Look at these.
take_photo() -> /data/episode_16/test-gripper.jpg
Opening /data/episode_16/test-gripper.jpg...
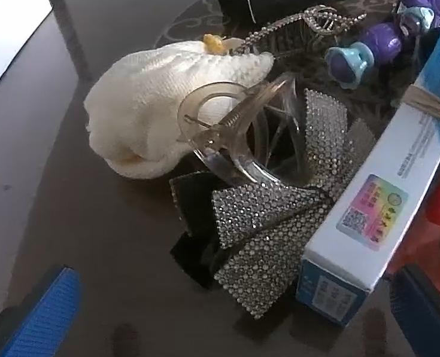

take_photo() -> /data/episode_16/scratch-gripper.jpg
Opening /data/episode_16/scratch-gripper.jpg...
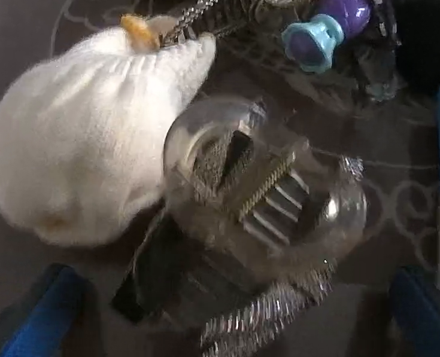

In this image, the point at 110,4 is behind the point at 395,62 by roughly 3 cm.
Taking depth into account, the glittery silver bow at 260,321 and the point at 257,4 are 14 cm apart.
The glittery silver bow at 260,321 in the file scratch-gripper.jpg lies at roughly 10 cm from the camera.
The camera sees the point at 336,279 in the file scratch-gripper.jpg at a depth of 12 cm.
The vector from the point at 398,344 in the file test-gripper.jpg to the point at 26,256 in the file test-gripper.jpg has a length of 17 cm.
